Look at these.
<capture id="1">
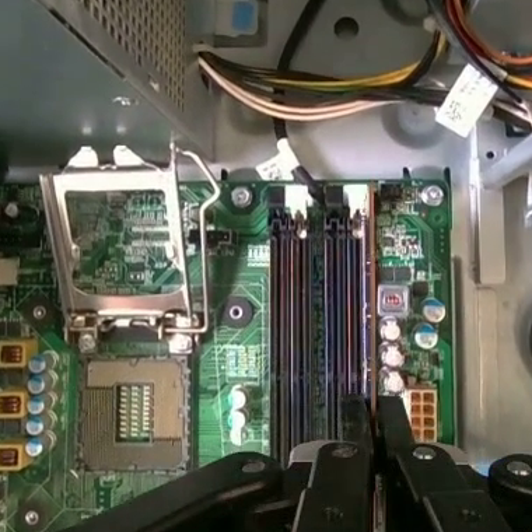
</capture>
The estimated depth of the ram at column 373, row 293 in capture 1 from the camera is 0.201 m.
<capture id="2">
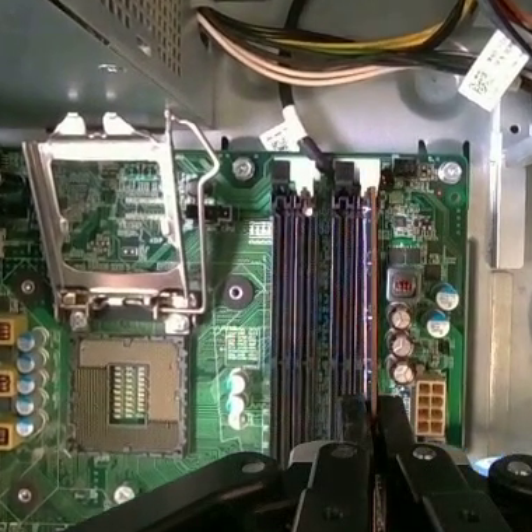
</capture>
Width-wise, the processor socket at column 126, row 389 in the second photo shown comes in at 0.041 m.
